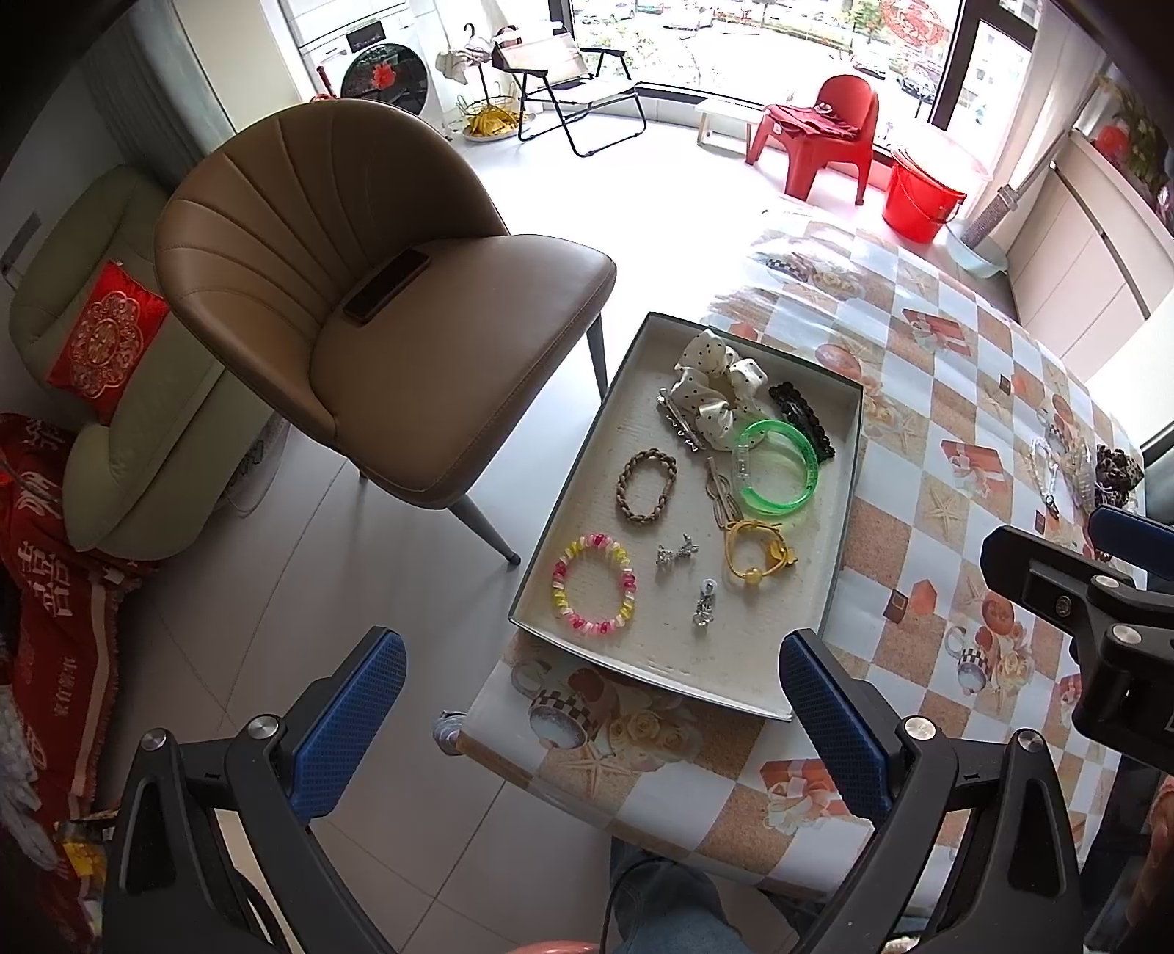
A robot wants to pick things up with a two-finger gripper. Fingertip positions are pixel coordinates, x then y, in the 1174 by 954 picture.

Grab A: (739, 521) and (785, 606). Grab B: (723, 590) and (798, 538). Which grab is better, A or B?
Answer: B

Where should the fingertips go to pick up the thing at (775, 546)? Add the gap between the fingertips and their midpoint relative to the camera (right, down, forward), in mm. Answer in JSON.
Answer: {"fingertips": [[728, 594], [795, 536]], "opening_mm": 75, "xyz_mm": [131, 48, 328]}

